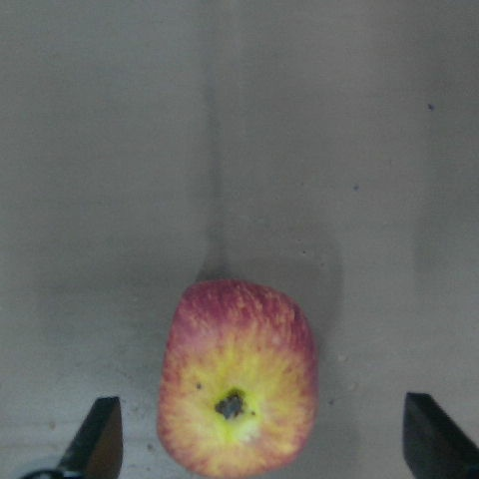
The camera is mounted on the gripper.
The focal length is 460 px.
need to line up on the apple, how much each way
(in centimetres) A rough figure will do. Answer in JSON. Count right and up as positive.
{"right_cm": -1, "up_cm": 1}
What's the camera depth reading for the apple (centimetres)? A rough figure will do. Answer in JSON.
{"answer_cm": 15}
